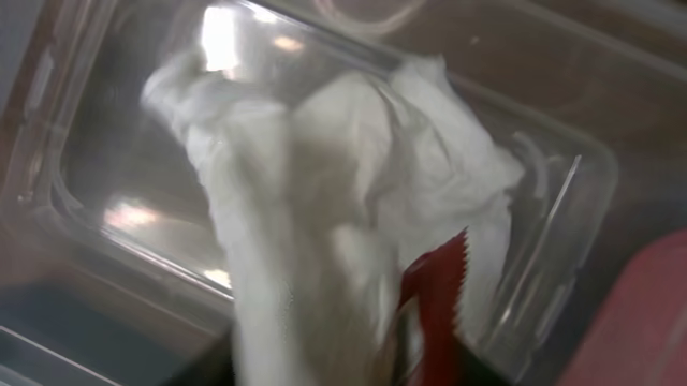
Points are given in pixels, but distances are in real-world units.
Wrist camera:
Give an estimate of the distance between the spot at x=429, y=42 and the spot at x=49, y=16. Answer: 0.218 m
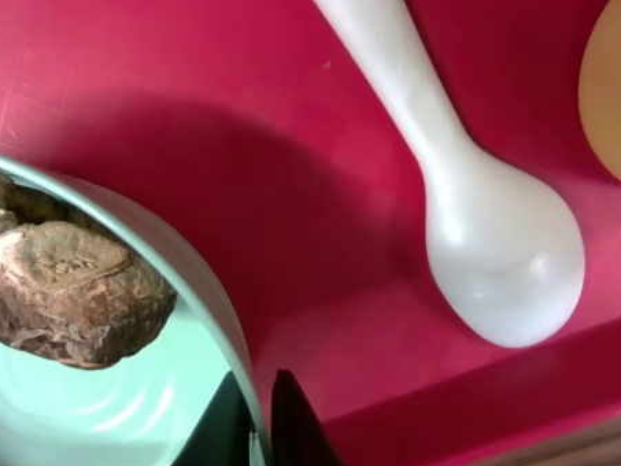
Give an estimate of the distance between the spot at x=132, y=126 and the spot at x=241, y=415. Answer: 0.066 m
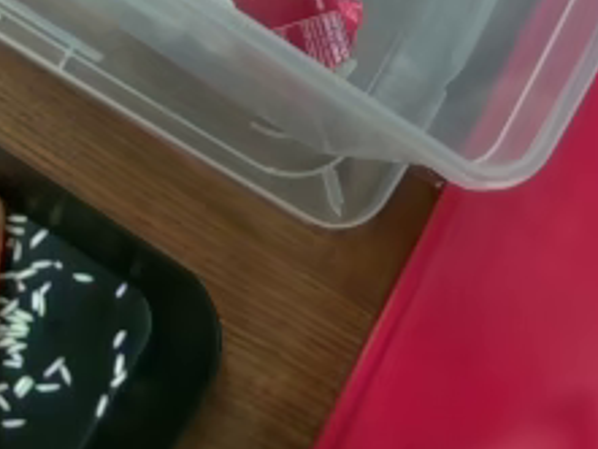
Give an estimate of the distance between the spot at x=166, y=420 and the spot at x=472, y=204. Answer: 0.140 m
